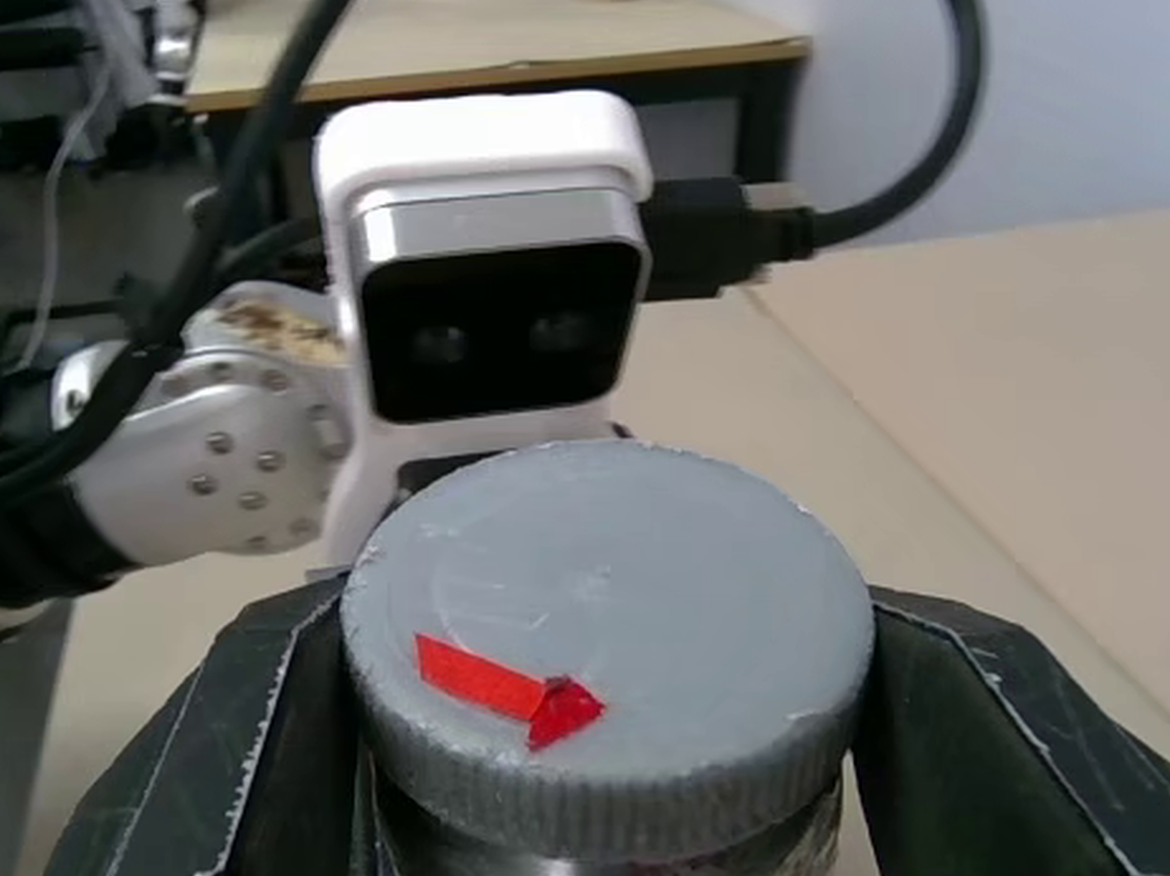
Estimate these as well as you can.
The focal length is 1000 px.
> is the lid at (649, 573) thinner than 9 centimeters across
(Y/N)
Y
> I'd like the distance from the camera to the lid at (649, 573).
~9.1 centimeters
